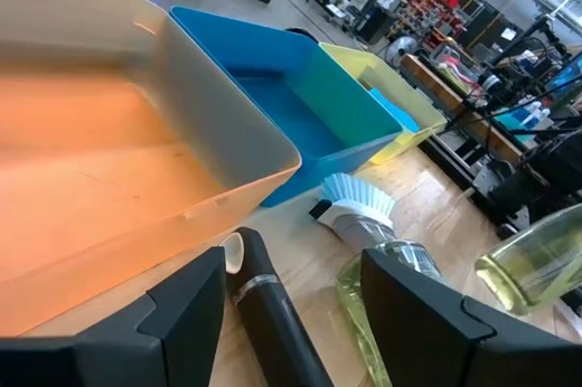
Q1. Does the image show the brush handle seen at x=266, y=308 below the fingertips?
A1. Yes.

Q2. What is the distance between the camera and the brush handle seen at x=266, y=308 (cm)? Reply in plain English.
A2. The depth of the brush handle seen at x=266, y=308 is 20.6 centimetres.

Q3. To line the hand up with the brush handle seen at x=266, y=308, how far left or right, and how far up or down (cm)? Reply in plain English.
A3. The end effector points straight at the brush handle seen at x=266, y=308 after shifting 1.0 centimetres to the left and 7.0 centimetres down.

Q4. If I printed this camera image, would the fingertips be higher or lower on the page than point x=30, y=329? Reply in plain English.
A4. The fingertips are higher in the camera image.

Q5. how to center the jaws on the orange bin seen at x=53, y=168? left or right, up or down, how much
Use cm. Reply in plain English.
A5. Pointing the fingers straight at the orange bin seen at x=53, y=168 calls for a shift of 14.2 centimetres to the left and 0.1 centimetres up.

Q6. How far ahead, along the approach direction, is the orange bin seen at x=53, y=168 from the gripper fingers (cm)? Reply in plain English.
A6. To be level with the orange bin seen at x=53, y=168, the gripper must still advance 11.9 centimetres.

